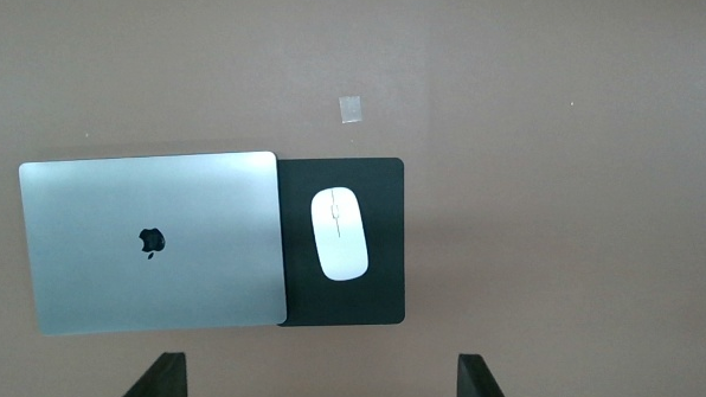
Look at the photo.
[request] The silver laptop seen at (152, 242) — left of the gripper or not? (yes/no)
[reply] yes
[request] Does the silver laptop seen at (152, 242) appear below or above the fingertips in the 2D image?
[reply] In the 2D image, the silver laptop seen at (152, 242) is above the fingertips.
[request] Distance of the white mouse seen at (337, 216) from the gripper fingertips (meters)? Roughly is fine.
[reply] Approximately 0.37m.
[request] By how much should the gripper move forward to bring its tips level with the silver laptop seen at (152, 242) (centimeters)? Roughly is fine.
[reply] 38cm in the pointing direction.
